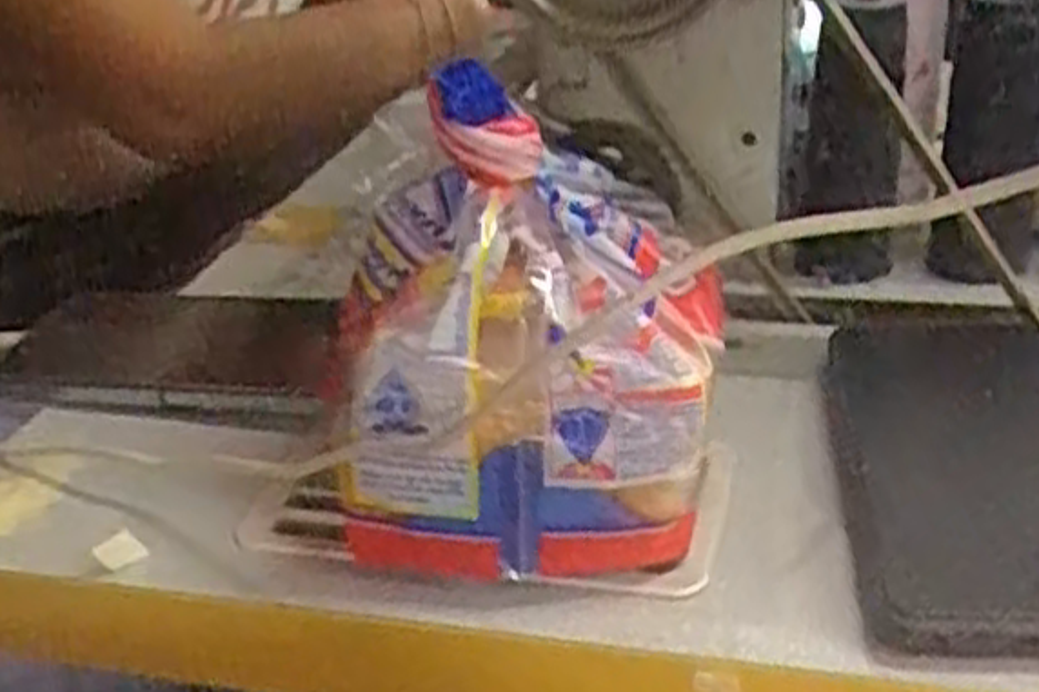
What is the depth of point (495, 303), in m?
0.337
